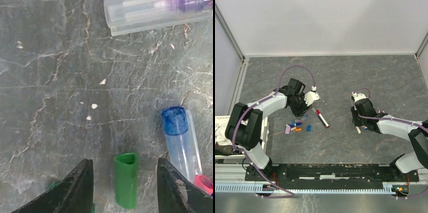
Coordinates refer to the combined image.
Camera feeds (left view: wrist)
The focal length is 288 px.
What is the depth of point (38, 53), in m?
0.135
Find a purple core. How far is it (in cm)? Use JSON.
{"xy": [188, 2], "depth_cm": 11.2}
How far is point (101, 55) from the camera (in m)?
0.133
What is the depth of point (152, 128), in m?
0.148
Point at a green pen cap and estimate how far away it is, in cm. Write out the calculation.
Location: (127, 180)
Edges: (114, 181), (137, 181)
Size in the image = 137 − 114 = 23 px
Actual size ≈ 1.3 cm
Depth = focal length × actual size ÷ size in the image = 288 × 1.3 ÷ 23 = 16.3 cm
